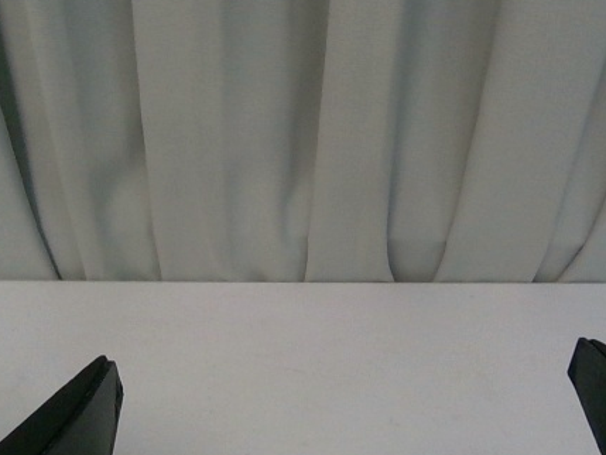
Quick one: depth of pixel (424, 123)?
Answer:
459 millimetres
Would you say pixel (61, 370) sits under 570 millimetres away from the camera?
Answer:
yep
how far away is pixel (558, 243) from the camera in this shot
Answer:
539 millimetres
